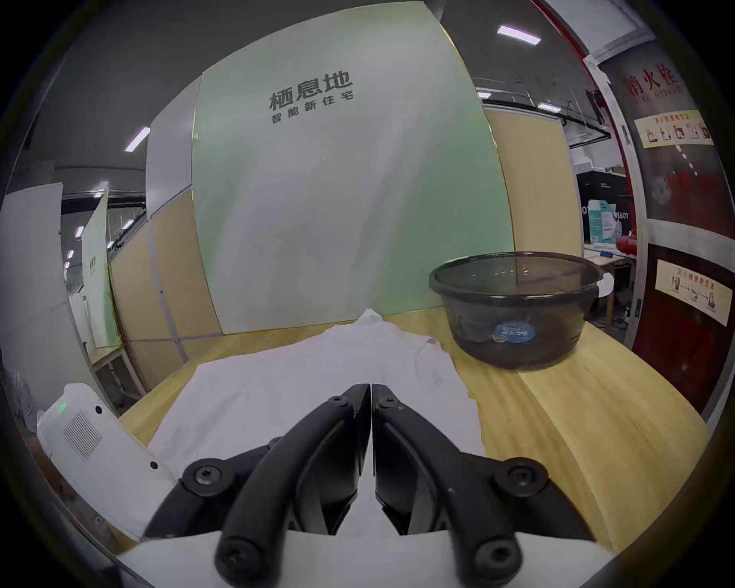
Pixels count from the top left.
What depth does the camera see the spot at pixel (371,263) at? 25.6 inches.
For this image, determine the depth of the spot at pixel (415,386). 13.4 inches.
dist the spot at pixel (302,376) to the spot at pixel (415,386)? 9.1 inches.
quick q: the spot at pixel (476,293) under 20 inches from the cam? Yes.
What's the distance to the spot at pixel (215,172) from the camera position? 24.3 inches.
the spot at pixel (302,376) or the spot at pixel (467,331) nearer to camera The spot at pixel (467,331).
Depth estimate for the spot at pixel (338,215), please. 24.6 inches.
